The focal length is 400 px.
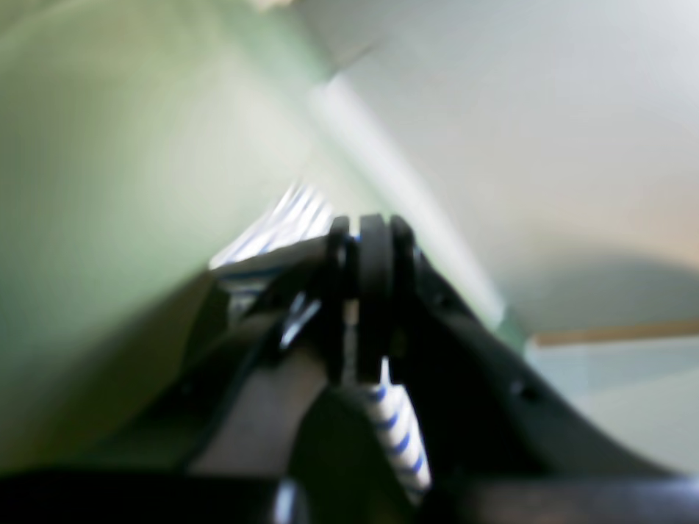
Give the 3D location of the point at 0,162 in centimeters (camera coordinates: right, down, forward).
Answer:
(-22.6, -6.4, 26.3)

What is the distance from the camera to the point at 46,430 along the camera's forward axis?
243 mm

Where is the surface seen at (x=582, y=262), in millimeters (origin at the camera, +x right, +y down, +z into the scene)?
(396, 1, 664)

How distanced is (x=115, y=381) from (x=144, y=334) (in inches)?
1.47

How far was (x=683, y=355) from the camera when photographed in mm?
666

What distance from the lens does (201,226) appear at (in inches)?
13.91

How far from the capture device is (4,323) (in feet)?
0.794

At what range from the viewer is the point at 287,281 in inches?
3.65

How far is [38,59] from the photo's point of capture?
0.296 metres

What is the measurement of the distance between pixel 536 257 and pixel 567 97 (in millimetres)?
284

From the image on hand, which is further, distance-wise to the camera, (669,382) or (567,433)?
(669,382)

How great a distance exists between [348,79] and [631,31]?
0.344 m

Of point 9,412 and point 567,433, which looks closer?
point 567,433

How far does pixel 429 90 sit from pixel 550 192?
0.239 m

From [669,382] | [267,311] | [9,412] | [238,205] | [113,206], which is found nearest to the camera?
[267,311]

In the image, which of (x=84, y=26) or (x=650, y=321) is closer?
(x=84, y=26)

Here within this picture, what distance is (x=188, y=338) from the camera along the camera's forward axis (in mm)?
319

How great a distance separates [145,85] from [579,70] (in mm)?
474

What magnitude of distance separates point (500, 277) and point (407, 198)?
0.885 ft

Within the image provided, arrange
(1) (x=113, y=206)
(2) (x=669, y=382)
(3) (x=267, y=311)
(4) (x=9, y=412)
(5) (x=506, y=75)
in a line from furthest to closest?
1. (2) (x=669, y=382)
2. (5) (x=506, y=75)
3. (1) (x=113, y=206)
4. (4) (x=9, y=412)
5. (3) (x=267, y=311)

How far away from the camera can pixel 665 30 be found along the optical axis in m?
0.417

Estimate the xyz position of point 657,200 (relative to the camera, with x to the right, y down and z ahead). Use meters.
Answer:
(0.435, -0.087, 0.548)

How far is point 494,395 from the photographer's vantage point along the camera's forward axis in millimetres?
62
